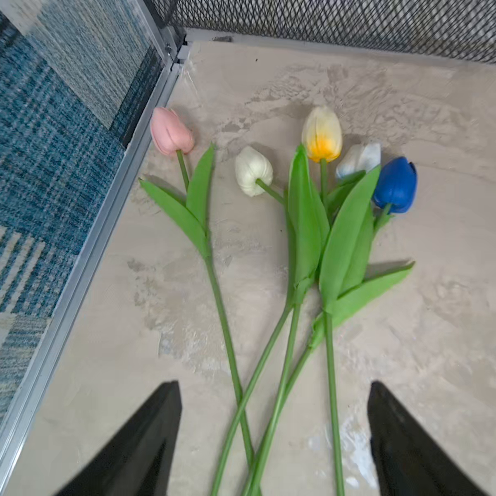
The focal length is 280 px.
### Suppose the blue tulip at (395,190) gets nudged to the right in the picture; would it end up more centred?
A: yes
B: no
B

### If the photo were mistakenly rotated 180 degrees and then flipped top-to-bottom, which side of centre would the blue tulip at (395,190) be on, right or left?
A: right
B: left
B

### With left and right reversed by mistake, which of the pink tulip at (172,137) or the white tulip at (252,166) would be picked as 'the one on the right'?
A: the pink tulip
B: the white tulip
A

### Pushing the white tulip at (252,166) away from the pink tulip at (172,137): left or right, camera view?
A: left
B: right
B

